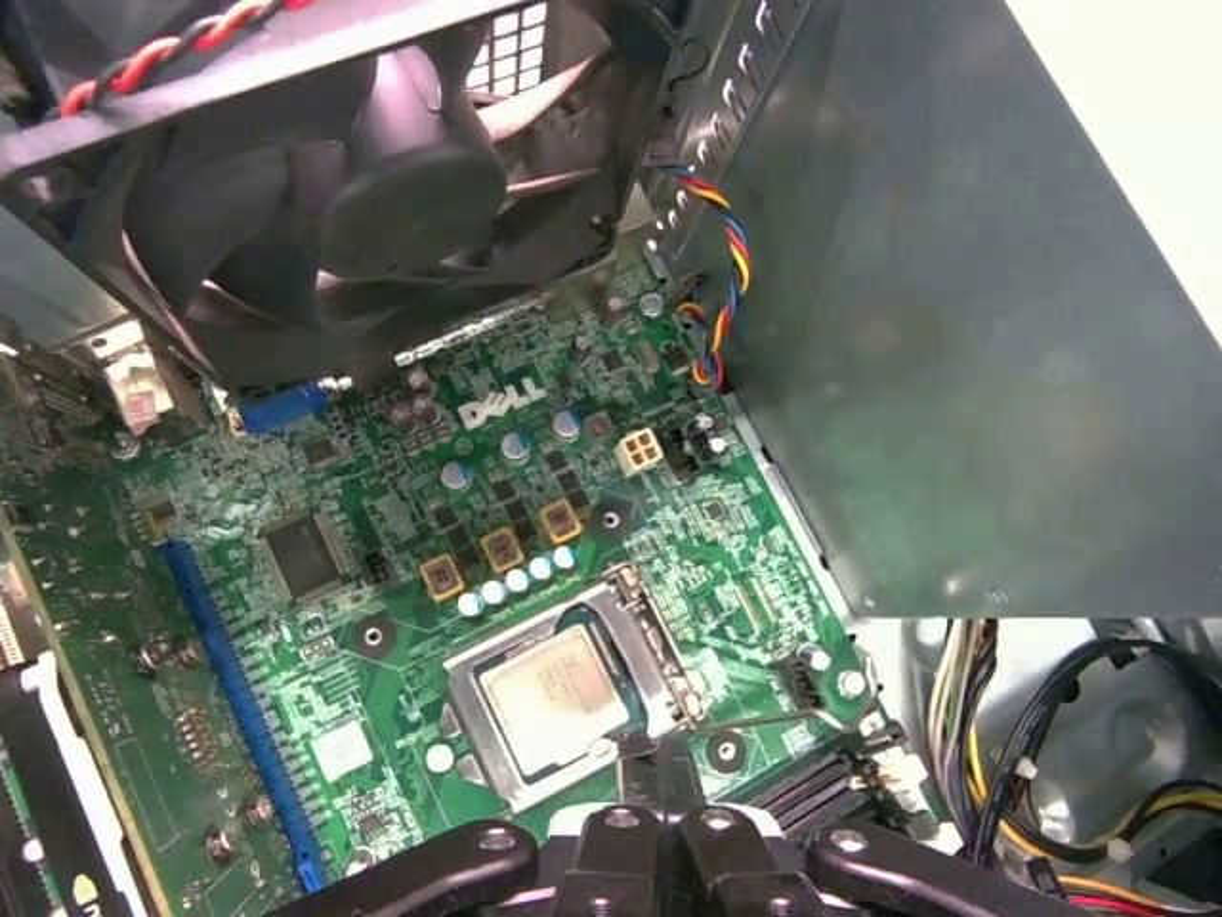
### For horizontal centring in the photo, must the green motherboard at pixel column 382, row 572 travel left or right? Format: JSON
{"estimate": "right"}

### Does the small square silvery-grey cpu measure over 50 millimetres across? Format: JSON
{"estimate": false}

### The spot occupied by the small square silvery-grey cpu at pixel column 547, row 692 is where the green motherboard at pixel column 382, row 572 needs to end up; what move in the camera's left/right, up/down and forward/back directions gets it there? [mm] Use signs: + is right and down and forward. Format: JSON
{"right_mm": 46, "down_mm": 33, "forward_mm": -1}

